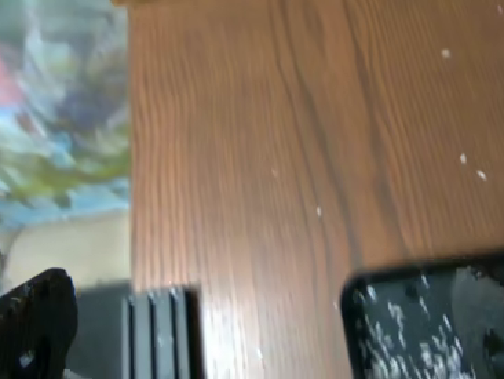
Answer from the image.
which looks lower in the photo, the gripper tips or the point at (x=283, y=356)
the point at (x=283, y=356)
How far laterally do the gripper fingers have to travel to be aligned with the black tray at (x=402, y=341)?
11.7 centimetres right
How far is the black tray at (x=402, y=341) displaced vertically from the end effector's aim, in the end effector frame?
24.0 centimetres down
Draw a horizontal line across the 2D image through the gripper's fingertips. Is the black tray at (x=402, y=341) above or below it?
below
